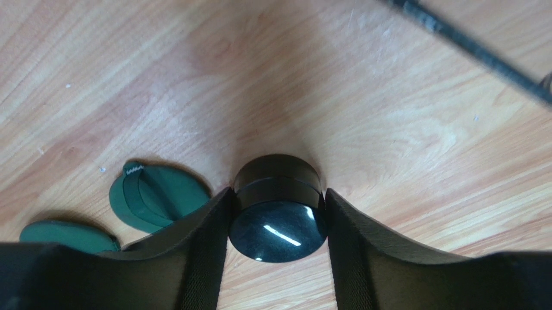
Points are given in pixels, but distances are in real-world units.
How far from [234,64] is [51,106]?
0.08 m

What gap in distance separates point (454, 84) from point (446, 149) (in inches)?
1.39

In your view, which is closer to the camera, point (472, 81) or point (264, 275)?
point (472, 81)

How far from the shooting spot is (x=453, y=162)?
0.14m

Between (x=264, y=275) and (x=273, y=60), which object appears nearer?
(x=273, y=60)

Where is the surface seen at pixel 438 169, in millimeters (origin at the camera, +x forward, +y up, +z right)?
(147, -6, 84)

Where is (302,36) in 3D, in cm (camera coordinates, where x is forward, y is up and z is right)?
(10.5, 4.6, 0.8)

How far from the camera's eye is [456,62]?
113 millimetres

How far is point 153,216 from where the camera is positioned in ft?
0.46

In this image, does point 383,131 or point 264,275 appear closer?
point 383,131

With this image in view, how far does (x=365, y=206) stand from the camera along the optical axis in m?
0.16

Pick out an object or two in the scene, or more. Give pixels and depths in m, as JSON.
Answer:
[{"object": "black jar", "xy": [279, 227], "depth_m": 0.128}]

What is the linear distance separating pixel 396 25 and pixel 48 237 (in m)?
0.21

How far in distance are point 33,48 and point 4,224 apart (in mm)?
119

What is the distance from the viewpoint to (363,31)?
0.10 metres

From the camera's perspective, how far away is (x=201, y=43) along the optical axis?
4.14 inches

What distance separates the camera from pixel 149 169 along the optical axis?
136mm

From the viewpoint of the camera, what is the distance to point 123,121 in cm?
12.4
